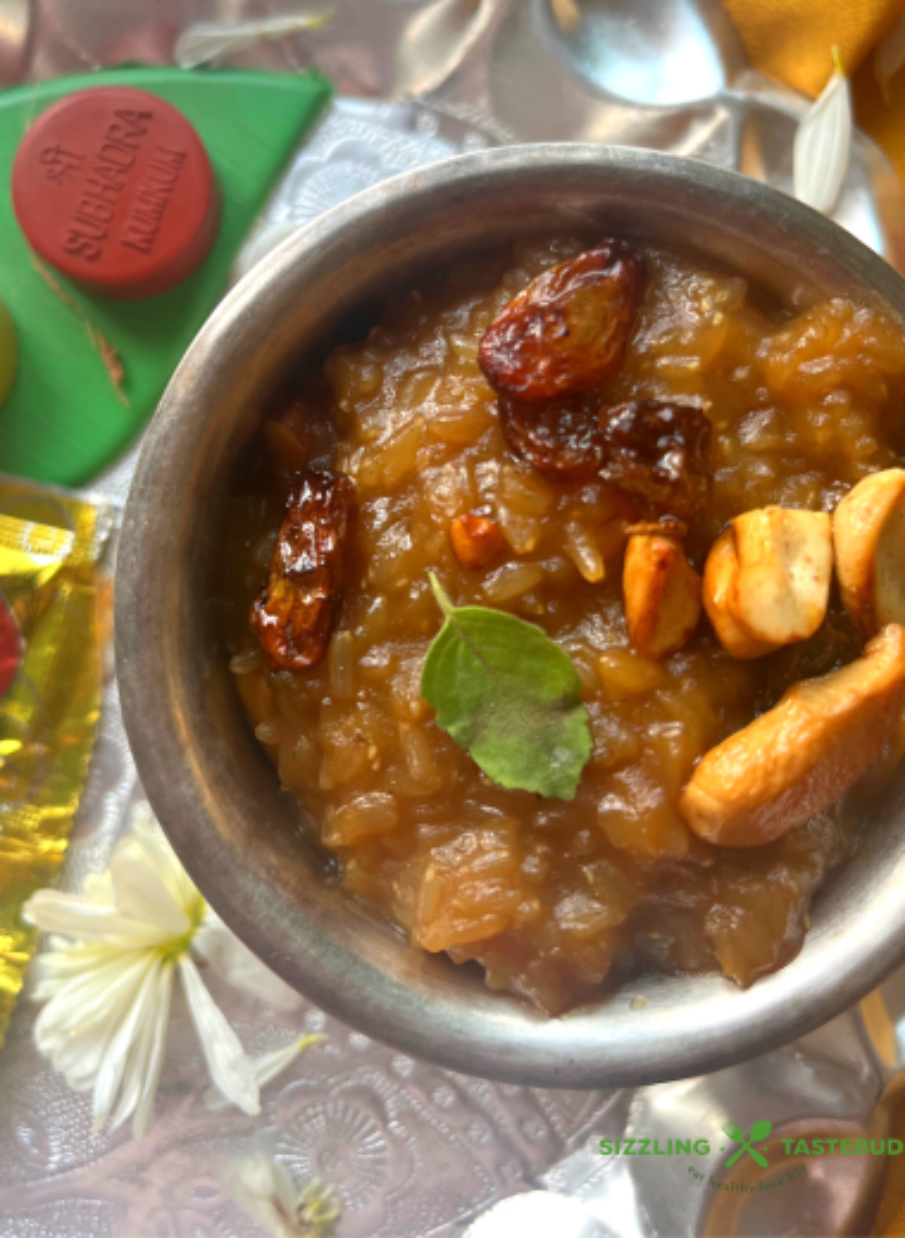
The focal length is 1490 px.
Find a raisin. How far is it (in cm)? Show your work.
Location: (306, 572)
Endpoints: (282, 670), (329, 474)
Apparent size = √((329 − 282)² + (670 − 474)²) = 202 px
Physical size ≈ 1.8 cm
Distance = focal length × physical size ÷ apparent size = 1490 × 1.8 ÷ 202 = 13.3 cm
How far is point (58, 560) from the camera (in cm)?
17.5
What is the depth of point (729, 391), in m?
0.130
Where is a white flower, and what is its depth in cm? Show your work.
Location: (139, 982)
Endpoints: (136, 815), (148, 1129)
Apparent size = √((148 − 136)² + (1129 − 815)²) = 314 px
Physical size ≈ 3.5 cm
Distance = focal length × physical size ÷ apparent size = 1490 × 3.5 ÷ 314 = 16.6 cm
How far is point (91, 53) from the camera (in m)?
0.178
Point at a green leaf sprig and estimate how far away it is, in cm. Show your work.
Location: (508, 698)
Endpoints: (429, 577), (575, 791)
Apparent size = √((575 − 429)² + (791 − 577)²) = 259 px
Physical size ≈ 2.2 cm
Distance = focal length × physical size ÷ apparent size = 1490 × 2.2 ÷ 259 = 12.7 cm
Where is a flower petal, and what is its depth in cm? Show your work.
Location: (125, 1041)
Endpoints: (94, 1129), (155, 955)
Apparent size = √((155 − 94)² + (1129 − 955)²) = 184 px
Physical size ≈ 2.0 cm
Distance = focal length × physical size ÷ apparent size = 1490 × 2.0 ÷ 184 = 16.2 cm
